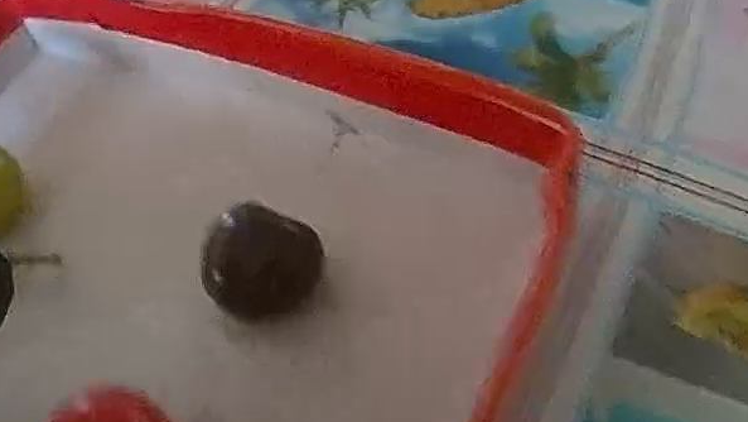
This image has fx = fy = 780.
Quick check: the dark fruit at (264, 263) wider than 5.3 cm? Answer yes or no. no
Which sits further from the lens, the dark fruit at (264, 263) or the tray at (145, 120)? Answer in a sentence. Between the tray at (145, 120) and the dark fruit at (264, 263), the one lying at greater depth is the tray.
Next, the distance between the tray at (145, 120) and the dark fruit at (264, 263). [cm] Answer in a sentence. The segment joining the tray at (145, 120) and the dark fruit at (264, 263) has a length of 8.3 cm.
